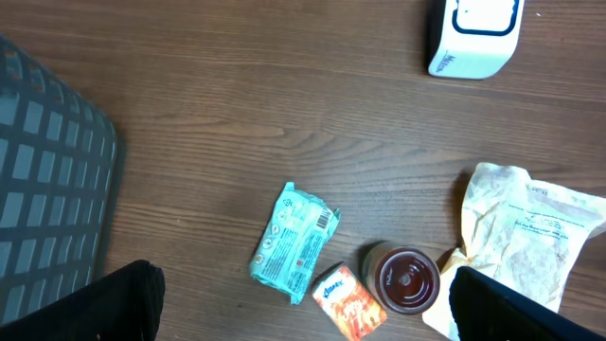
Operator: Left or right of the claw is the crumpled beige pouch near (530, 242)?
Options: right | left
Robot: right
Operator: to point at the orange tissue pack near (348, 301) how must the gripper move in left right and up down
Options: left 5.1 cm / up 21.2 cm | left 5.1 cm / down 21.2 cm | right 5.1 cm / up 21.2 cm | right 5.1 cm / down 21.2 cm
Robot: right 5.1 cm / down 21.2 cm
Operator: What is the forward (approach-axis) distance from the jaw tips to the teal packet near (294, 242)?
Options: 21.6 cm | 81.2 cm | 33.6 cm | 52.2 cm
Robot: 21.6 cm
Operator: In gripper-forward terms, how far away is the crumpled beige pouch near (530, 242) from the tips?
Options: 19.2 cm | 88.9 cm | 41.3 cm | 191.6 cm
Robot: 19.2 cm
Operator: Advance the TCP 35 cm along its approach direction: would it remain short of the orange tissue pack near (348, 301)?
Options: No | Yes
Robot: No
Operator: If the gripper moves 30 cm in the direction it points, is it still short of the dark red lid near (405, 277), or not?
Options: Yes | No
Robot: No
Operator: What lateral offset do the fingertips have to make up to be aligned with the teal packet near (294, 242)?
Robot: left 1.2 cm
